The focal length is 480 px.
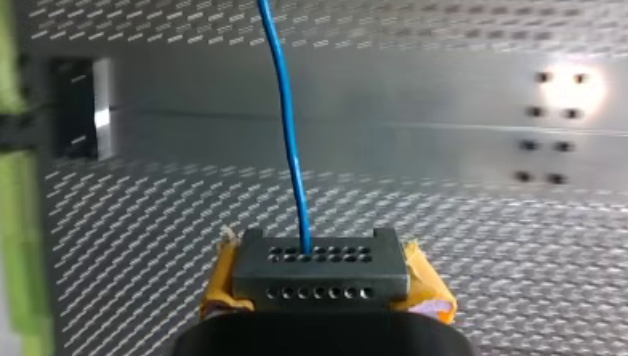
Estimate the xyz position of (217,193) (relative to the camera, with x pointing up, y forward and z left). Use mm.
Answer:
(-16, 497, 100)

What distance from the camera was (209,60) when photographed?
464 millimetres

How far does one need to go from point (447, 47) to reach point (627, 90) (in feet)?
0.524

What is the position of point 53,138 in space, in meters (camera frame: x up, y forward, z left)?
(0.041, 0.502, 0.270)

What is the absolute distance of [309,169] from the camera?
0.479m

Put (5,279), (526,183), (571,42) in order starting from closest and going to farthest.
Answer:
(571,42) < (526,183) < (5,279)

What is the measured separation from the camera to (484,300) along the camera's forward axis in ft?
1.614

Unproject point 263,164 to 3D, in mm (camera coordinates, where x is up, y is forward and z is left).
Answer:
(14, 483, 51)

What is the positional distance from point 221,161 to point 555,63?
32.1 centimetres

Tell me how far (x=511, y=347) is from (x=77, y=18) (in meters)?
0.546

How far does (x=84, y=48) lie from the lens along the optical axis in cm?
47.6

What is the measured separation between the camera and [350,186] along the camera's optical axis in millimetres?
478

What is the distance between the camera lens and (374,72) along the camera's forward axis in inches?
17.65

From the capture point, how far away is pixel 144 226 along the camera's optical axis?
1.691ft

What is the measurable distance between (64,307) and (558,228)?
53.7cm

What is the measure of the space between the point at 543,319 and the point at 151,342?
0.427 meters

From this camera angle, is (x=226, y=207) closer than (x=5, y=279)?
Yes

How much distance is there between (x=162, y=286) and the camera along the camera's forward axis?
53.1 cm

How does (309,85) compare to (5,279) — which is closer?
(309,85)

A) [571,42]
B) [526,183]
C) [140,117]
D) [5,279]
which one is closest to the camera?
[571,42]

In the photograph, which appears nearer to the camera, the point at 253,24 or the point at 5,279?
the point at 253,24

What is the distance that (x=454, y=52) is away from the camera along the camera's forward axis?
1.428ft

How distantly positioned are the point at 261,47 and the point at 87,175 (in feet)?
0.757
